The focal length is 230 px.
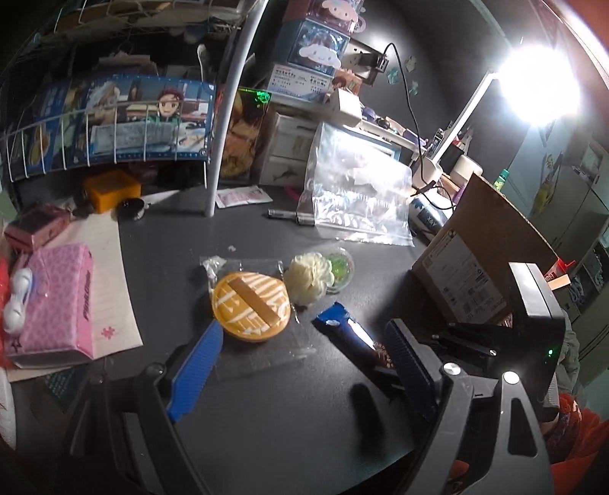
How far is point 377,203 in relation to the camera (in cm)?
37.9

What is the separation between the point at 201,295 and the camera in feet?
0.659

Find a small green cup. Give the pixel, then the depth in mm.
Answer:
(343, 269), 254 mm

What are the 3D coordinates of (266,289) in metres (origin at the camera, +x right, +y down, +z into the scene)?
(-0.033, 0.029, 0.208)

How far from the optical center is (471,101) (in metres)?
0.346

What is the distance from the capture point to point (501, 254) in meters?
0.202

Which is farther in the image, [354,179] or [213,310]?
[354,179]

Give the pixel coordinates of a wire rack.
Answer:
(118, 130)

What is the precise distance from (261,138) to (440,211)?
14.53 inches

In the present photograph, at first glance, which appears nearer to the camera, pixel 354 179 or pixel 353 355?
pixel 353 355

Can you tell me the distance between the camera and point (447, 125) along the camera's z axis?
0.565 meters

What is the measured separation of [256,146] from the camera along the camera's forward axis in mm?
328

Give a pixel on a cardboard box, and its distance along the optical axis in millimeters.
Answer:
(491,259), 215 millimeters

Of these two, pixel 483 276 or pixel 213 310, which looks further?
pixel 483 276

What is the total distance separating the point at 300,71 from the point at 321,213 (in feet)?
0.747

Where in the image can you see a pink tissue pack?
(57,301)

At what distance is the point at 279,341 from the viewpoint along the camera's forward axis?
196 mm

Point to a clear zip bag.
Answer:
(358, 190)

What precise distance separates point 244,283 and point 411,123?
2.117ft

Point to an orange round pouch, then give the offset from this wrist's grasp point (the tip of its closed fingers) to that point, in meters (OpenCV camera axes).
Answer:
(251, 305), offset (-0.043, 0.006, 0.060)

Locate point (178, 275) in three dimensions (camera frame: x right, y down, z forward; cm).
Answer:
(-12.3, 1.8, 20.6)

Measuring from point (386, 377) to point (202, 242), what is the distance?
9.52 inches

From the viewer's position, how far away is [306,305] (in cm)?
23.3
